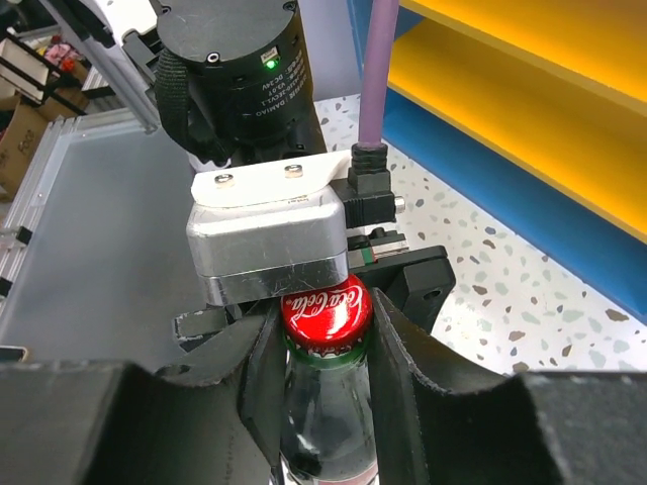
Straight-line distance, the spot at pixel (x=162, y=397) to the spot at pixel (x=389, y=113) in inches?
29.6

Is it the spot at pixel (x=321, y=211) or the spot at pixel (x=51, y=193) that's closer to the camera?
spot at pixel (x=321, y=211)

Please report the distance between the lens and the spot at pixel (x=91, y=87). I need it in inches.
42.4

